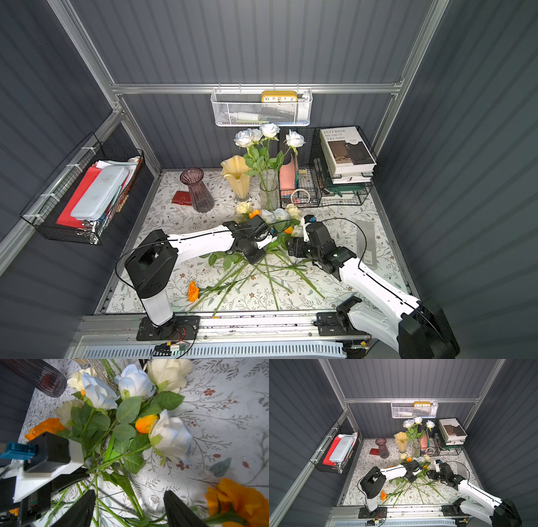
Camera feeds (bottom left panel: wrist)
(1) How far does the arm still need to advance before the fingertips are even with the orange bud near 145,424? Roughly is fine.
Solution: Close to 10cm.
(2) Which way must you shift to be aligned with the orange bud near 145,424: left or right?
Solution: Should be right.
(3) vertical gripper-frame offset to the orange bud near 145,424? Roughly is fine.
Solution: I'd say 4cm up.
